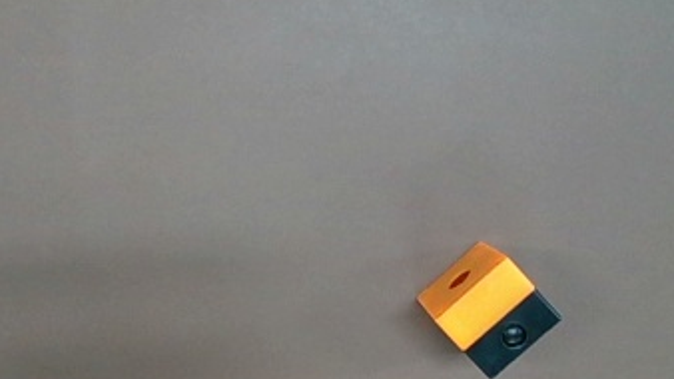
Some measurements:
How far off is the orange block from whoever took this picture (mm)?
~574 millimetres
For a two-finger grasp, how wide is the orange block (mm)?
~72 millimetres
